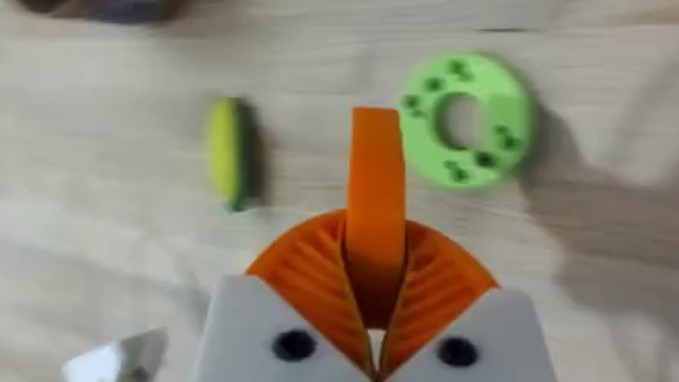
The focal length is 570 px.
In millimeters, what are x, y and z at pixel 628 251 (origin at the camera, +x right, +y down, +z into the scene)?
(174, 36, 333)

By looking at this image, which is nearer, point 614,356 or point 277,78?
point 614,356

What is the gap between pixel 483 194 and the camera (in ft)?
1.231

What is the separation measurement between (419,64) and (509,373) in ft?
0.994

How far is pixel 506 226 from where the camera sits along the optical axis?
14.55 inches

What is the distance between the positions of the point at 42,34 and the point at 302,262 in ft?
1.810

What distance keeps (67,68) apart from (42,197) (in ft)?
0.474

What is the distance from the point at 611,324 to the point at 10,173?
2.037 feet

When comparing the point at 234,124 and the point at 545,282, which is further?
the point at 234,124

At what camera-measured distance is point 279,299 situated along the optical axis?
0.451ft

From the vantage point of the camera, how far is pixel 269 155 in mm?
462

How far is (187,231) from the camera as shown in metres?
0.520

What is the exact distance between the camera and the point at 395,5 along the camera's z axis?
39.2 centimetres

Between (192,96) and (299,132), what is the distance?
0.373 ft

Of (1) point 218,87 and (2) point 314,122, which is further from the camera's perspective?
(1) point 218,87

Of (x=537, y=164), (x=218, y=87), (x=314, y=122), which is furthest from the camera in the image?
(x=218, y=87)

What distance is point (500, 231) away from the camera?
37.2cm

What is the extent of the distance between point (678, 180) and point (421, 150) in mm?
152

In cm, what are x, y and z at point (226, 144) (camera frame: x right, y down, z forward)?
(-8.8, -3.6, 44.6)

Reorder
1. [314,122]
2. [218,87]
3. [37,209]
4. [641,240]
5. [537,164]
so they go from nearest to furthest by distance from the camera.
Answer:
[641,240], [537,164], [314,122], [218,87], [37,209]

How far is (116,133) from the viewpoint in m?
0.550

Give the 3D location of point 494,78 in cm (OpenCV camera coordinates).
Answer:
(9.5, -6.9, 34.4)

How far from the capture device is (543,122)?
0.351 metres
